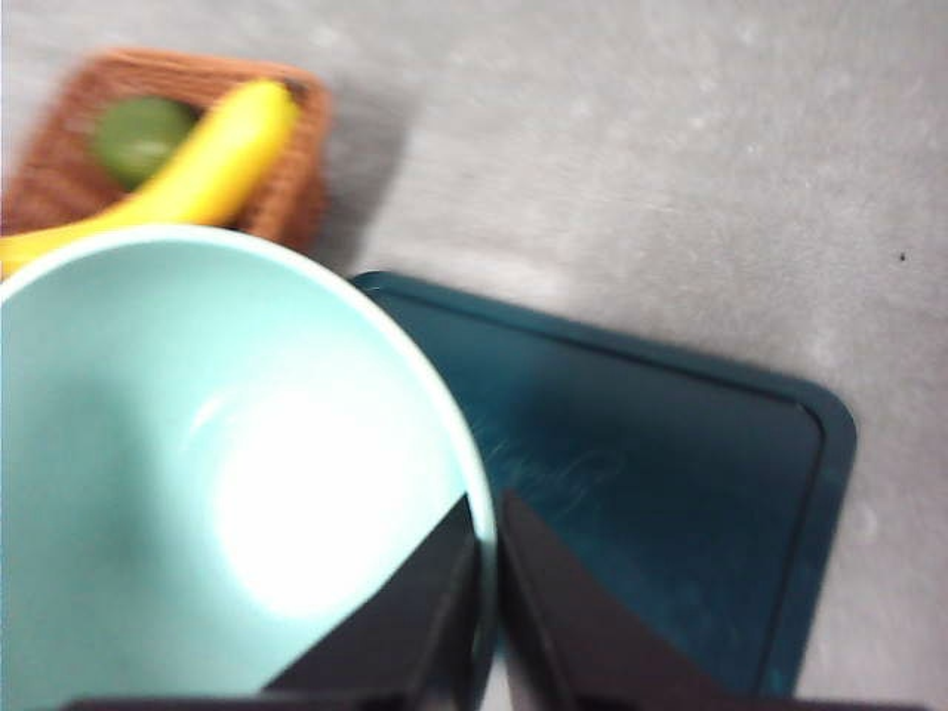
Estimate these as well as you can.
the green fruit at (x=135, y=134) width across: 5.5 cm
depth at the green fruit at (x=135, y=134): 37.9 cm
